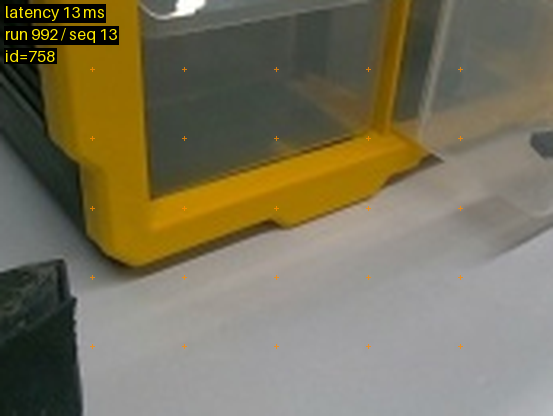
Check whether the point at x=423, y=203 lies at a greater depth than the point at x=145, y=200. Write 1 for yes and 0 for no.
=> 1
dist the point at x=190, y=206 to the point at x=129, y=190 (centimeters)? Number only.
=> 3.0
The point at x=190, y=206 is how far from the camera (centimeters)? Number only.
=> 26.3
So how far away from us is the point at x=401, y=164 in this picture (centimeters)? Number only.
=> 31.5
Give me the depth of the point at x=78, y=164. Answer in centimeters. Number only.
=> 24.7
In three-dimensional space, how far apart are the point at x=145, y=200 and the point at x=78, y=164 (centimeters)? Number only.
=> 2.6
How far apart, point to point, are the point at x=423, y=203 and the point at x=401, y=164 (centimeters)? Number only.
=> 2.1
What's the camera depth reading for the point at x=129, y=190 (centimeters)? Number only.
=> 23.8
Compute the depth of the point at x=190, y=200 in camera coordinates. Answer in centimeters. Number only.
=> 26.5
